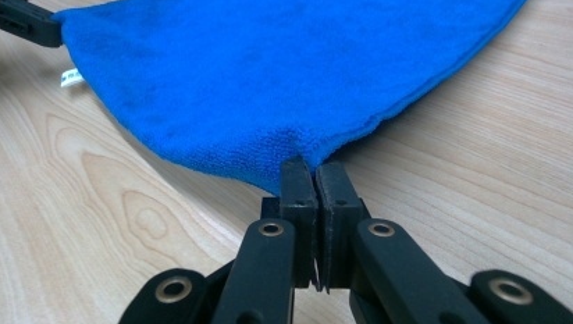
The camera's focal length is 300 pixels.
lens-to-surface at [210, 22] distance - 0.267m
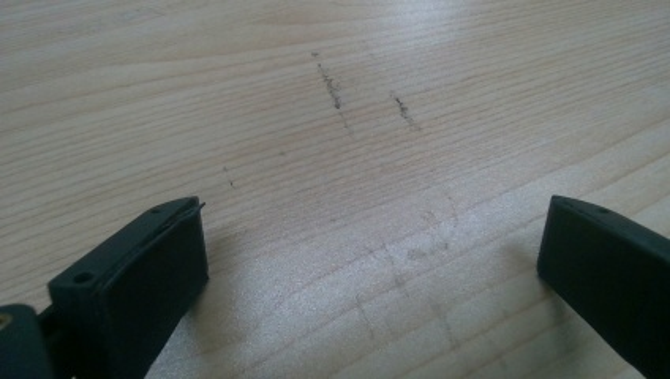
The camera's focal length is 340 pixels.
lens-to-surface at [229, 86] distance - 0.127m
